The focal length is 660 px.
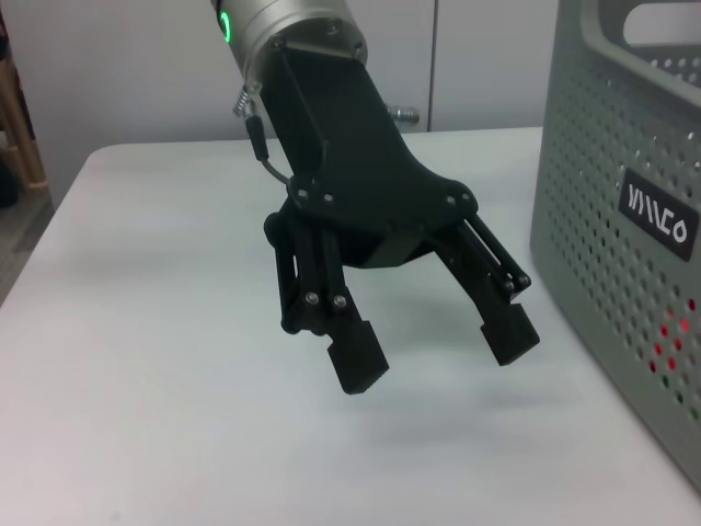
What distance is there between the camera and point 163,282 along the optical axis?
42.8cm

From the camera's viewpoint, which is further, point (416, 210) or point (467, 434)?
point (467, 434)

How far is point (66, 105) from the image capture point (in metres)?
0.64

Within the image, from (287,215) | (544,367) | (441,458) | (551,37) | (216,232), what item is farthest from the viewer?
(551,37)

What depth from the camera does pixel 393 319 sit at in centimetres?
39.0

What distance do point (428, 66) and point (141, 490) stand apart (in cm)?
48.9

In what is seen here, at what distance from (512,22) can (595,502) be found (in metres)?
0.48

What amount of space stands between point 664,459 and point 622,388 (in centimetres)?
3.7

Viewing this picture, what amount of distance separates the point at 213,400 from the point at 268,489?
65 millimetres

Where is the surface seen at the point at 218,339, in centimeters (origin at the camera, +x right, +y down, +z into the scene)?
(-7.9, 4.1, 37.6)

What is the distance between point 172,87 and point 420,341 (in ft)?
1.31

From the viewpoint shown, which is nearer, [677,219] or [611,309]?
[677,219]

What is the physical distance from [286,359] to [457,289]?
12.1cm

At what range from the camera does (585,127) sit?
336 millimetres

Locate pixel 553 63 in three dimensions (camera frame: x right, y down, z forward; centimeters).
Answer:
(10.9, -11.3, 37.1)

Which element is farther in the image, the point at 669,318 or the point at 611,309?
the point at 611,309

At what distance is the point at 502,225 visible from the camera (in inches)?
19.15

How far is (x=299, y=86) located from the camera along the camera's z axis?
278 mm

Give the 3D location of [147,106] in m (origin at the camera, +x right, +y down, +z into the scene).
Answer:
(-0.202, -0.154, 0.643)

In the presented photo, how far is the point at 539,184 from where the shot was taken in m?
0.41

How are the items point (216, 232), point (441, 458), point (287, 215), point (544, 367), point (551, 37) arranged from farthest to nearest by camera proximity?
1. point (551, 37)
2. point (216, 232)
3. point (544, 367)
4. point (441, 458)
5. point (287, 215)

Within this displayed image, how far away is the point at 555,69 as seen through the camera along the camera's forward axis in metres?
0.37

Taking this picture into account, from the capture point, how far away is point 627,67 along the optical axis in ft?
0.93
